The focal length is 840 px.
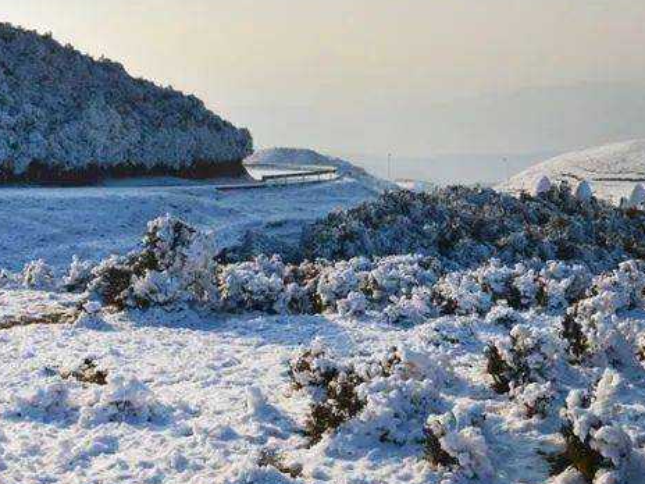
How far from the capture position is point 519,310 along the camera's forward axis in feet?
51.2

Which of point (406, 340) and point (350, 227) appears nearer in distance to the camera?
point (406, 340)

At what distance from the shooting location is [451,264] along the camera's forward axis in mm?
23957

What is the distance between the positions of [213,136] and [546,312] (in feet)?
120

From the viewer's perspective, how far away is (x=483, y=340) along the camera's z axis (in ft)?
43.2

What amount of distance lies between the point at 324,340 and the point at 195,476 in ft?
17.7

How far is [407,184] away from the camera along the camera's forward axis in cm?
6663

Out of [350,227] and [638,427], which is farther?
[350,227]

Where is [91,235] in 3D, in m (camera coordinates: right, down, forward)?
(-7.77, -0.22, 29.43)

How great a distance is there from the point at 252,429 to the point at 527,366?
334cm

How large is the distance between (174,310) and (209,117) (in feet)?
117

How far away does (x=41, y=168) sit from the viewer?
39.5 meters

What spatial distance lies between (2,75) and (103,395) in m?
35.5

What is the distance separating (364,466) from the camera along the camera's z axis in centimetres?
856

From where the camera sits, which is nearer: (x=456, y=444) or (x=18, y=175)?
(x=456, y=444)

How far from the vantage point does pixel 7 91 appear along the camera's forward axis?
135ft

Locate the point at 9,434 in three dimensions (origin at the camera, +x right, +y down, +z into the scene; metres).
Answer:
(-3.41, 2.11, 9.67)

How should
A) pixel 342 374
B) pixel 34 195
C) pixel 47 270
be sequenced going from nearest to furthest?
pixel 342 374
pixel 47 270
pixel 34 195

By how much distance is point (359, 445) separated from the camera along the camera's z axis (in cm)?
906

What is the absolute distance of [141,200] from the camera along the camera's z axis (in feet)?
112

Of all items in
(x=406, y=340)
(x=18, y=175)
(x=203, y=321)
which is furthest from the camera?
(x=18, y=175)

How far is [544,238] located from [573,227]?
6.99 ft

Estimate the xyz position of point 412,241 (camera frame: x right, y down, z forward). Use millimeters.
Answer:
(2913, -22, 26802)
